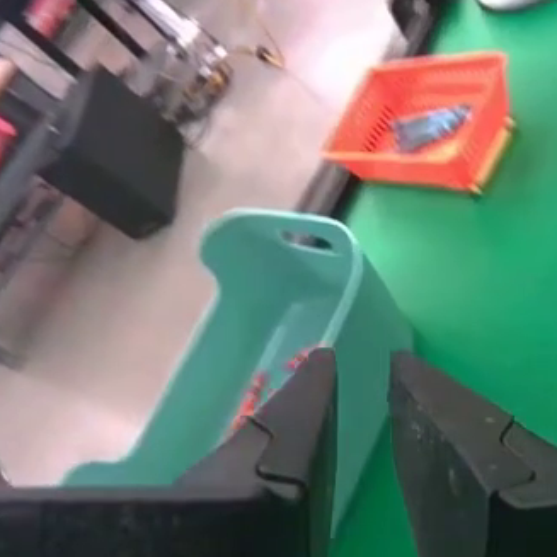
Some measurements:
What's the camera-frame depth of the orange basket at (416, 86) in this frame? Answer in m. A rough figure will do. Approximately 0.53 m.
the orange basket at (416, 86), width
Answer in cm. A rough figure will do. Approximately 16 cm.
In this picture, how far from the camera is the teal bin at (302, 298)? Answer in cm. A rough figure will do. Approximately 50 cm.
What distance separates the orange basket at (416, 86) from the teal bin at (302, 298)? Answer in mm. Approximately 234 mm.
